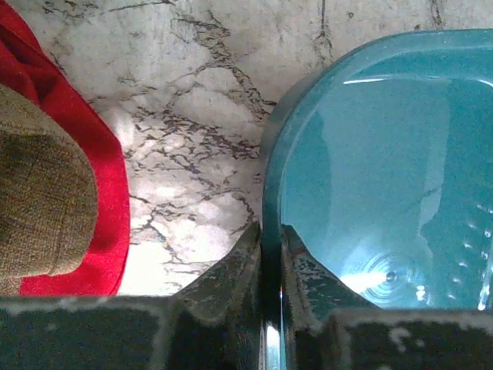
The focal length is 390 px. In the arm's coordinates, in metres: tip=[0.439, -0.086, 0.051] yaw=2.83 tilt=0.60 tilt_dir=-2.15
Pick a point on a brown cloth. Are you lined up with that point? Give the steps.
Brown cloth: pixel (28, 195)
Going straight down, the gripper lands at: (260, 231)
Error right in the picture ~ -0.075 m
Error up in the picture ~ 0.022 m
Picture right, in the arm's axes = (cos(yaw), sin(yaw)) = (cos(2.83), sin(2.83)) = (-0.952, 0.307)
Picture up, in the arm's axes = (-sin(yaw), cos(yaw)) = (-0.307, -0.952)
Move = error right * picture right + error up * picture up = -0.075 * (-0.952, 0.307) + 0.022 * (-0.307, -0.952) = (0.065, -0.044) m
Goal = tip + move = (0.439, -0.086) + (0.065, -0.044) = (0.504, -0.130) m
Length of the move = sqrt(0.065**2 + (-0.044)**2) = 0.078 m
Lined up (within 0.02 m)? 0.078 >= 0.02, so no
